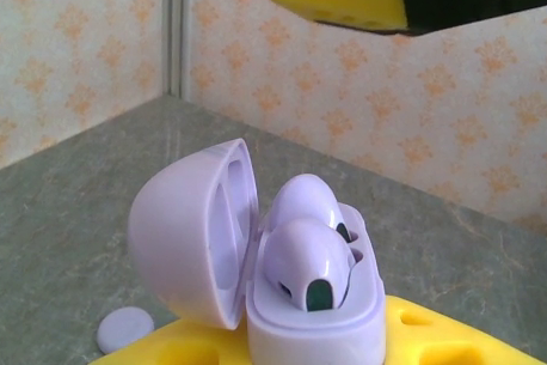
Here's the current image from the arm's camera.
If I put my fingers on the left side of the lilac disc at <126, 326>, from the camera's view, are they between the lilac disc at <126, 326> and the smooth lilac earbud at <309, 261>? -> no
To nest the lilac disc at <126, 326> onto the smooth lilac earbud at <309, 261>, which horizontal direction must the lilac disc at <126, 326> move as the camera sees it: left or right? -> right
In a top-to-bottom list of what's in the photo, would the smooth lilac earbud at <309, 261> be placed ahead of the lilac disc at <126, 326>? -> yes
